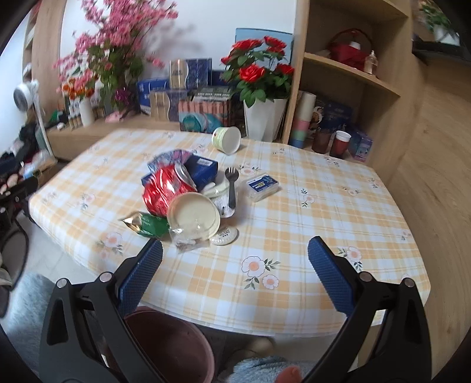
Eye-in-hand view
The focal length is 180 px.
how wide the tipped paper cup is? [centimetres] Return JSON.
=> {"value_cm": 9.5}
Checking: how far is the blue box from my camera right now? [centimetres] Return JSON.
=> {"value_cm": 40.8}
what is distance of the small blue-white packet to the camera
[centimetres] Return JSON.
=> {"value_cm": 40.4}
